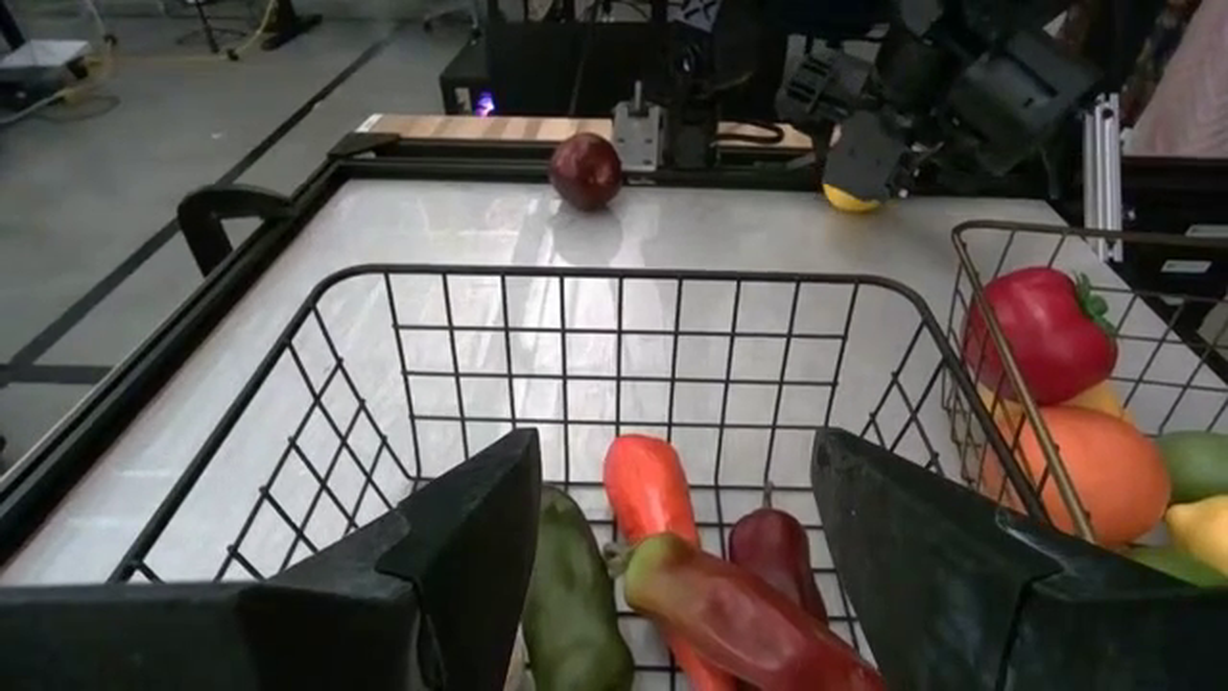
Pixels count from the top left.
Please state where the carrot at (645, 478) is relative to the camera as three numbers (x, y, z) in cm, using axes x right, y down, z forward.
(1.3, 6.3, 30.9)

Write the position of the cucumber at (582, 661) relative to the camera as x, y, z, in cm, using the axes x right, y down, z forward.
(-1.5, 12.3, 24.6)

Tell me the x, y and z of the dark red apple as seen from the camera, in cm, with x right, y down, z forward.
(-3.1, -16.7, 56.1)

